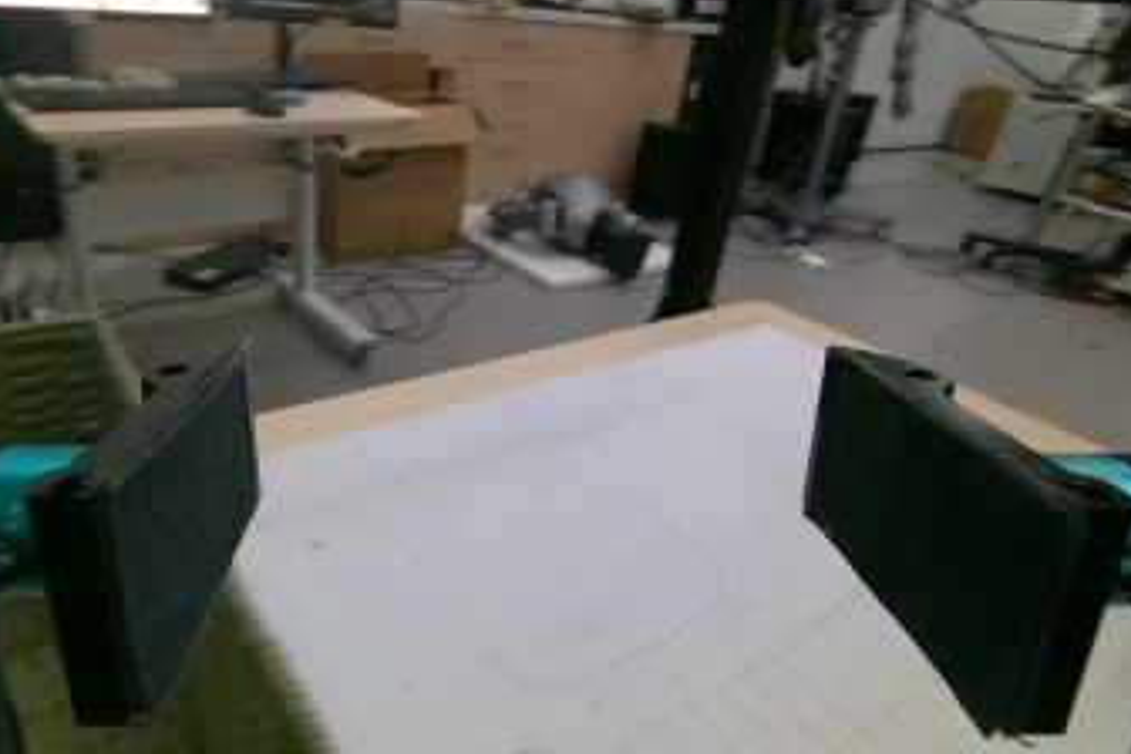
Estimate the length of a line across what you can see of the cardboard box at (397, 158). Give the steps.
Actual size ≈ 71.1 cm
Edges: (388, 55), (406, 249)
Size in the image = √((406 - 388)² + (249 - 55)²) = 195 px
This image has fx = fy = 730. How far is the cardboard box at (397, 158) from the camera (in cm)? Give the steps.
Depth = focal length · actual size / size in the image = 730 · 71.1 / 195 = 266.2 cm
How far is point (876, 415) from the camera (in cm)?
8.8
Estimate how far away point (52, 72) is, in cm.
160.0
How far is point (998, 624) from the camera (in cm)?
6.8
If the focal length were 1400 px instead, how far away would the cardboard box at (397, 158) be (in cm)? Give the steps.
Depth = focal length · actual size / size in the image = 1400 · 71.1 / 195 = 510.5 cm
